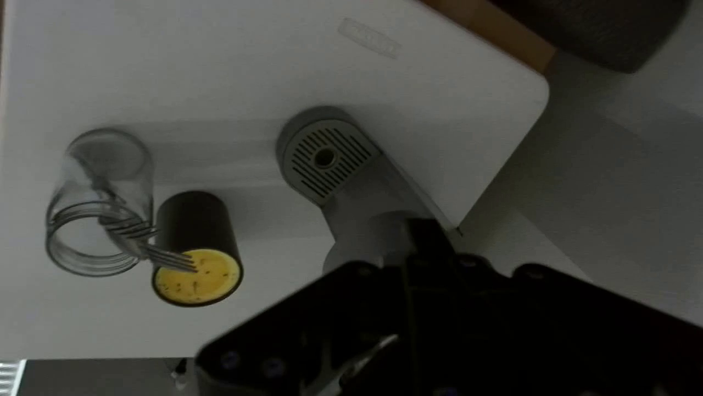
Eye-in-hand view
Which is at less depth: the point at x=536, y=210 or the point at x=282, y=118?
The point at x=282, y=118
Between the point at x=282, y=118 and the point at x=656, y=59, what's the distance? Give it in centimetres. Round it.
Around 64 cm
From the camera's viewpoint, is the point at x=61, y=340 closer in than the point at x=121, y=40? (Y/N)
N
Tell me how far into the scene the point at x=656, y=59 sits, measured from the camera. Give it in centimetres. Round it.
Around 67 cm
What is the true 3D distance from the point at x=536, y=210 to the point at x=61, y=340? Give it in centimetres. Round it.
Around 82 cm
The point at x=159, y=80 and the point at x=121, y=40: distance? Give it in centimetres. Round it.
Around 4 cm
